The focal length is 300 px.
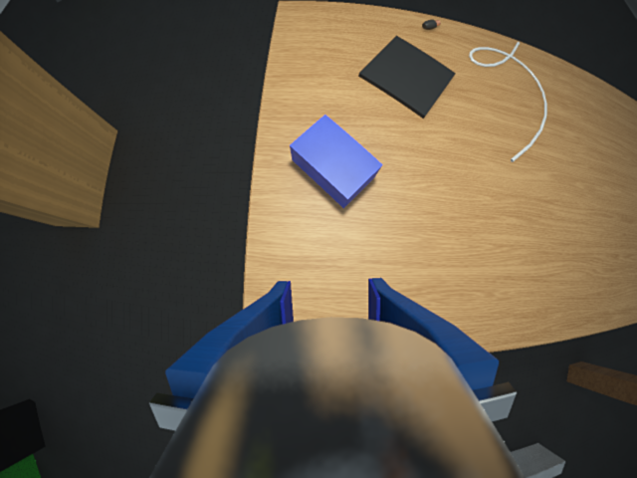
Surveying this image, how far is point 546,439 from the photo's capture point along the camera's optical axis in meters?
1.074

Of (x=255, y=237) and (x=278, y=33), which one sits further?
(x=278, y=33)

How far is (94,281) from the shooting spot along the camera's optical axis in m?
1.143

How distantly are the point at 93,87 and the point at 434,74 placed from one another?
1885mm

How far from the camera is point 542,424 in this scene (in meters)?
1.088

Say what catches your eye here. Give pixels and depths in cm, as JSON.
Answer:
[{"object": "plug", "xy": [431, 24], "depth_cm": 37.1}, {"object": "tile", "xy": [408, 76], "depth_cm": 36.2}, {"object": "block", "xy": [334, 160], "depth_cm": 30.7}]

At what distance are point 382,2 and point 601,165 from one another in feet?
5.338

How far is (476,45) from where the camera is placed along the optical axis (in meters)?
0.386

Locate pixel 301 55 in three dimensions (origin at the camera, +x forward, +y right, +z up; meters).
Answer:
(0.371, -0.025, 0.260)

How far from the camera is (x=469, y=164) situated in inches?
13.99

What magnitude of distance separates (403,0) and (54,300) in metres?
2.614

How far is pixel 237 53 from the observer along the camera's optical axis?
1.301 m

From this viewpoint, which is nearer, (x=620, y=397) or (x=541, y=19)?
(x=620, y=397)

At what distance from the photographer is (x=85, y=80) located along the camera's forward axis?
128.5 centimetres

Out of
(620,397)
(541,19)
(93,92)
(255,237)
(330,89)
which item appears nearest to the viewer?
(255,237)

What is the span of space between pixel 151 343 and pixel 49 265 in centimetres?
77.1

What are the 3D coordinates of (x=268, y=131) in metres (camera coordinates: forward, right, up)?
(0.355, -0.062, 0.133)

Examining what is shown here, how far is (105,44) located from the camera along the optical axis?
1.322 m
